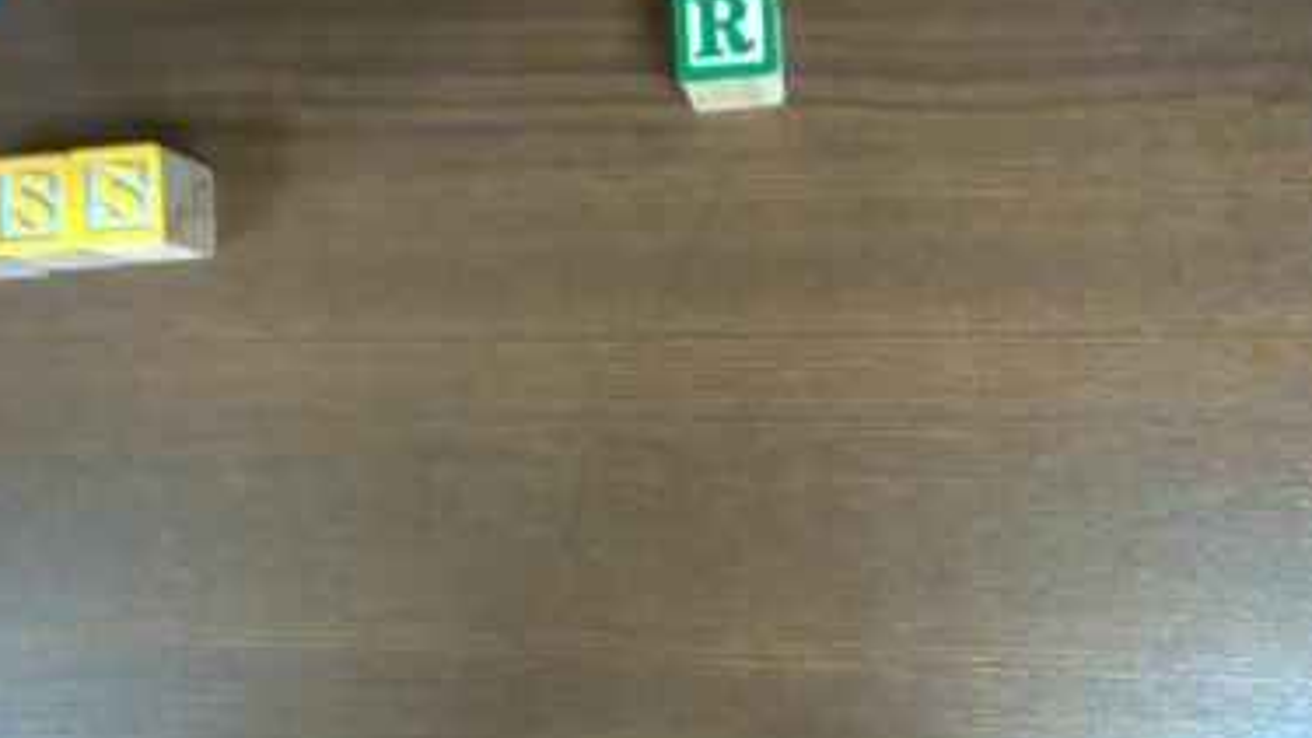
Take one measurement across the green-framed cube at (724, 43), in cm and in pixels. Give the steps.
True size ≈ 3.1 cm
Edges: (675, 47), (780, 40)
Apparent size = √((780 - 675)² + (47 - 40)²) = 105 px
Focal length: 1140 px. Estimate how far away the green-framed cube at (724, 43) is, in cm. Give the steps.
Distance = focal length · true size / apparent size = 1140 · 3.1 / 105 = 33.7 cm
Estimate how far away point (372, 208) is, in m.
0.379
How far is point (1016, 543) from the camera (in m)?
0.363
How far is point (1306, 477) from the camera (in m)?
0.354
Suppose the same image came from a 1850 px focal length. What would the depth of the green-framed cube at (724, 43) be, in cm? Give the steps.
Distance = focal length · true size / apparent size = 1850 · 3.1 / 105 = 54.6 cm
